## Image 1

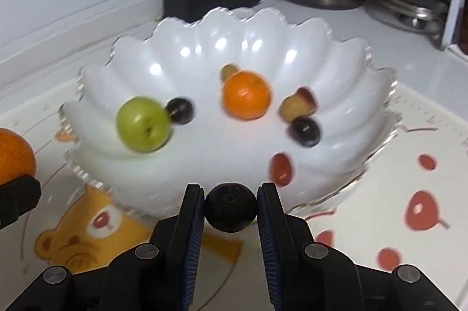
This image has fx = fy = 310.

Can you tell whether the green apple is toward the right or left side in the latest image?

left

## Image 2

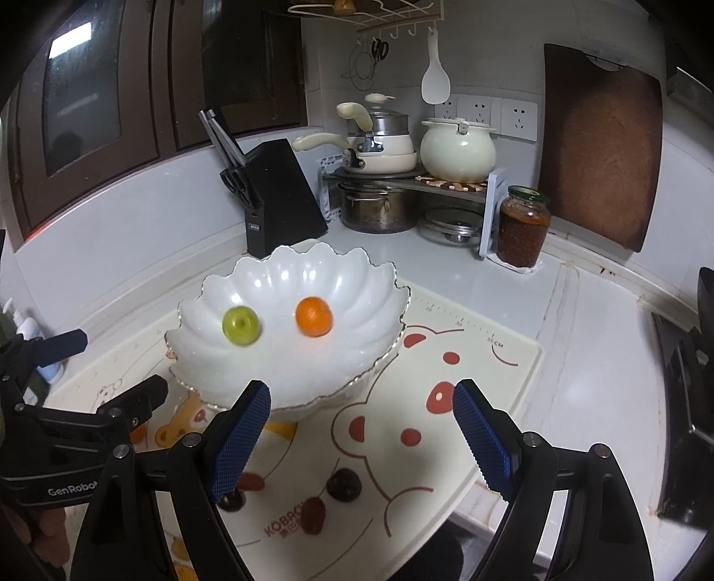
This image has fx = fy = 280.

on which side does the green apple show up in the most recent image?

left

